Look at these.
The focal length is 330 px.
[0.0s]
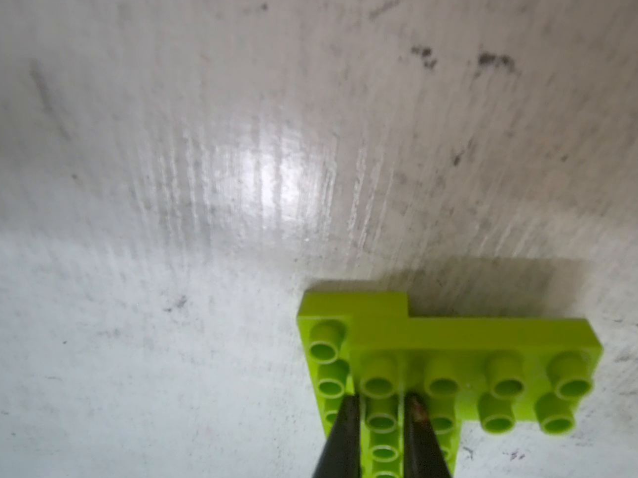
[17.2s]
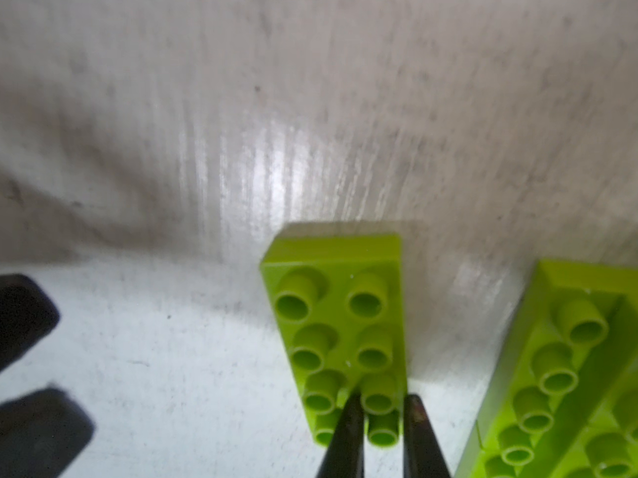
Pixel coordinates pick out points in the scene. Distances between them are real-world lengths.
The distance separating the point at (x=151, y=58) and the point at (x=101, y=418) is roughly 5 inches.
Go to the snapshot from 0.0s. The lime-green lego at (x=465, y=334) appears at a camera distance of 3 inches.
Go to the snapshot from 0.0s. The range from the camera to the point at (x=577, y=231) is 3 inches.
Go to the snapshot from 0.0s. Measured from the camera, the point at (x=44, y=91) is 3 inches away.
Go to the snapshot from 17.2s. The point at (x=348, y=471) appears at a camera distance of 3 inches.
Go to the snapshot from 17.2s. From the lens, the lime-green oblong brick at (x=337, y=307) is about 3 inches away.
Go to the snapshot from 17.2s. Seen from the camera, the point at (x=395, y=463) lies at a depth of 5 inches.
